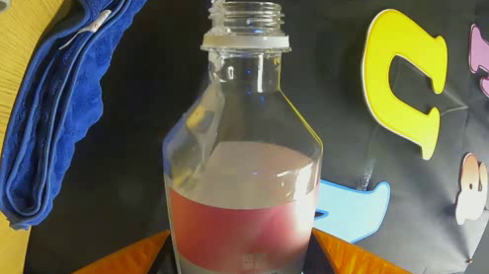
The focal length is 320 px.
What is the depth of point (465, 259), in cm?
74.3
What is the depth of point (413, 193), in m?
0.632
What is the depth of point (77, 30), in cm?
15.6
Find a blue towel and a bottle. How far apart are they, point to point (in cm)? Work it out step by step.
Blue towel: pixel (54, 113), depth ≈ 15.2 cm
Bottle: pixel (243, 148), depth ≈ 9.7 cm
Offset across the image ≈ 10.2 cm
Depth offset = 15.2 - 9.7 = 5.5 cm
Straight-line distance = sqrt(offset across the image^2 + depth offset^2) = sqrt(10.2^2 + 5.5^2) = 11.6 cm
